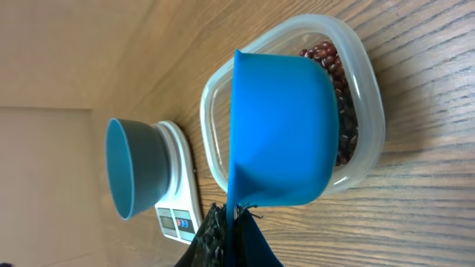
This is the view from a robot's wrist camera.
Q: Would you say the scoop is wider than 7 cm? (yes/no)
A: No.
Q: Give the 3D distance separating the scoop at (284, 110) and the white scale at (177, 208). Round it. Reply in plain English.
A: approx 37 cm
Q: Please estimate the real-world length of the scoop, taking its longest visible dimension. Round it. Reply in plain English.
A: That's around 7 cm.
